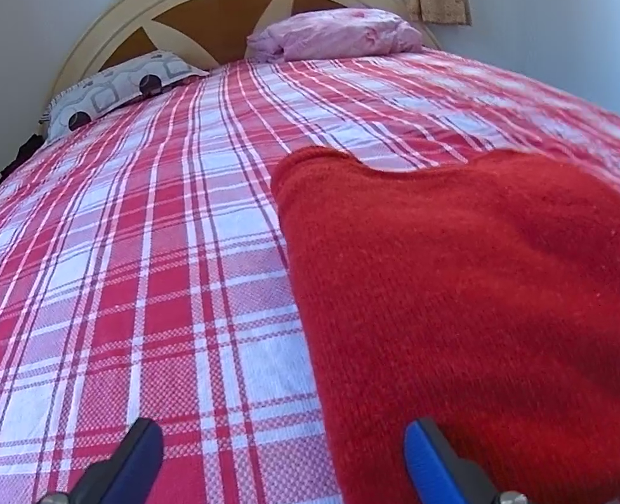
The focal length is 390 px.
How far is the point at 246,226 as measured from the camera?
0.32 meters

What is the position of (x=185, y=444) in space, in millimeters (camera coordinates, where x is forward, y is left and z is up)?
(159, 58, -89)

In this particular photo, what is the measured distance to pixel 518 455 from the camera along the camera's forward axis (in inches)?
3.83

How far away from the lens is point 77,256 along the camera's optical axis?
0.33 metres

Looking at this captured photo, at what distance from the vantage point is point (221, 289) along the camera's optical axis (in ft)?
0.84

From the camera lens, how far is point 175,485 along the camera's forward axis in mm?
141

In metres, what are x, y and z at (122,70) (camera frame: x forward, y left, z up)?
(1.165, 0.638, 0.679)

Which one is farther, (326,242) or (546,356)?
(326,242)

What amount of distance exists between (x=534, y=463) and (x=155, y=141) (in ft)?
2.27

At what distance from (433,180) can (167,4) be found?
1.68 metres

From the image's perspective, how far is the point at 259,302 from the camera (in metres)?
0.24

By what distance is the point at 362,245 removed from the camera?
0.19 m

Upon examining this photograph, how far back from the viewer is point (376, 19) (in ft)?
4.16

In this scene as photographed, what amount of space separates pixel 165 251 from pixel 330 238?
0.555 ft

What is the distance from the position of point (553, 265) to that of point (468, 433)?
0.315ft

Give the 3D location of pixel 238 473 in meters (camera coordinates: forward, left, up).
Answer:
(0.145, 0.030, -0.094)

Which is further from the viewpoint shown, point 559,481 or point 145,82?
point 145,82

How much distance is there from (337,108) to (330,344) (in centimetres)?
53.1

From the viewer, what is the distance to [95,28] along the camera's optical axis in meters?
1.34

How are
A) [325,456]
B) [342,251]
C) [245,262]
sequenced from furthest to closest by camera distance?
[245,262] > [342,251] > [325,456]

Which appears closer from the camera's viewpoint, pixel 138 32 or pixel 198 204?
pixel 198 204

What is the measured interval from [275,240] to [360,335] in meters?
0.16

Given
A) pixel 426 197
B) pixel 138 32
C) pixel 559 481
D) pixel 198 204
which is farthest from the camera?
pixel 138 32
